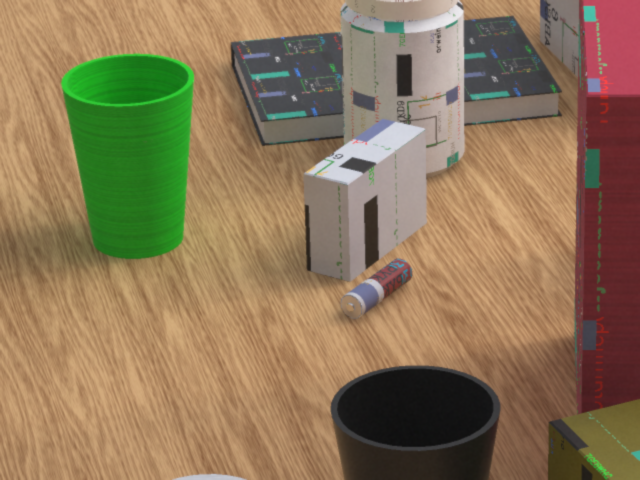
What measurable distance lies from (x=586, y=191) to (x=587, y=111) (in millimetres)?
39

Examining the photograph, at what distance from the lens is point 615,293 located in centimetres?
124.3

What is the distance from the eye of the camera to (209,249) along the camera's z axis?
60.61 inches

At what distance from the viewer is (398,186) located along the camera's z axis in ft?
4.990

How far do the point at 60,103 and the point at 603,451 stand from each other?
0.635 meters

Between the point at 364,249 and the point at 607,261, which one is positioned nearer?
the point at 607,261

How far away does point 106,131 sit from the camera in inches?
58.59

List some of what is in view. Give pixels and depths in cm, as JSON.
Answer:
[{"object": "battery", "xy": [376, 288], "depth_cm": 146.5}]

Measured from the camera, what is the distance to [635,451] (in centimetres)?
119.1

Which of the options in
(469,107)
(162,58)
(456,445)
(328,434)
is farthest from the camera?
(469,107)

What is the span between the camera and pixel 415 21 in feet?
5.143

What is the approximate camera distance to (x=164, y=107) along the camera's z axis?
1.486 metres

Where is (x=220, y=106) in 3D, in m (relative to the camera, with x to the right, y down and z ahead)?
(-0.063, -0.084, 1.718)

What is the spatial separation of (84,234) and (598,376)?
0.403m

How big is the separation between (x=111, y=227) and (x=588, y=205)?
0.382 m

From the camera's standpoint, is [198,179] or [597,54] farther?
[198,179]

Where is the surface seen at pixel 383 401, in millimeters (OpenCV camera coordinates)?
(29, 74, 1253)

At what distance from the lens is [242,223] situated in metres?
1.568
